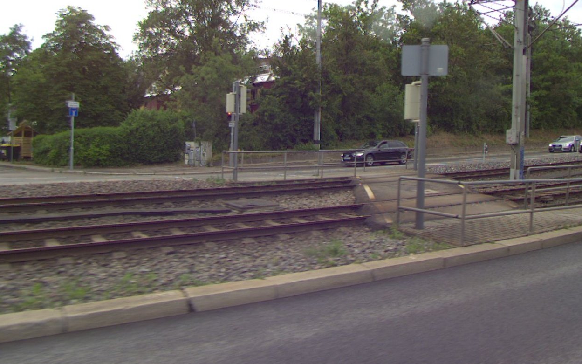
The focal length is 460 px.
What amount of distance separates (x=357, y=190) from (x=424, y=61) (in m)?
4.87

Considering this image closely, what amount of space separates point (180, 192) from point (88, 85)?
2598cm

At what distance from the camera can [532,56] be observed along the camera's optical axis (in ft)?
162

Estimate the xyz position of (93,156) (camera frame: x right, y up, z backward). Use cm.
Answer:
(-1190, 148, -2718)

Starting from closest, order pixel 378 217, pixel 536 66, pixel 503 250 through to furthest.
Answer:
1. pixel 503 250
2. pixel 378 217
3. pixel 536 66

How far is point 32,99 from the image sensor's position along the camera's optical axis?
1271 inches

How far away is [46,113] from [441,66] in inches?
1284

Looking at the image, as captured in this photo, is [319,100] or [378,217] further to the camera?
[319,100]

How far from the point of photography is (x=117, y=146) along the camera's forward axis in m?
28.0

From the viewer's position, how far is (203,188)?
12.8 meters

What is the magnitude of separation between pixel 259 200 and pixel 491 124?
129ft

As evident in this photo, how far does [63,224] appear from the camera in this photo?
724 cm

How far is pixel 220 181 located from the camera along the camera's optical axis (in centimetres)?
1404

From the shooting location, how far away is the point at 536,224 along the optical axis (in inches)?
322

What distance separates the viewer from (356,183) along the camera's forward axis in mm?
13028

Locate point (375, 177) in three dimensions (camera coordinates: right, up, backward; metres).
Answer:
(2.66, 0.14, -14.63)

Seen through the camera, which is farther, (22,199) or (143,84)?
(143,84)

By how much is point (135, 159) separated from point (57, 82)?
864 cm

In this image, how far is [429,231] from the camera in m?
7.40

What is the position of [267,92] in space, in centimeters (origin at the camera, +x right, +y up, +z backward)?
(-150, 548, -2899)

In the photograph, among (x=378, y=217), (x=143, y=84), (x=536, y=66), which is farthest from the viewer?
(x=536, y=66)

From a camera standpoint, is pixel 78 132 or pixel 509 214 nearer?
pixel 509 214

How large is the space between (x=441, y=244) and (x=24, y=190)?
9.72 meters
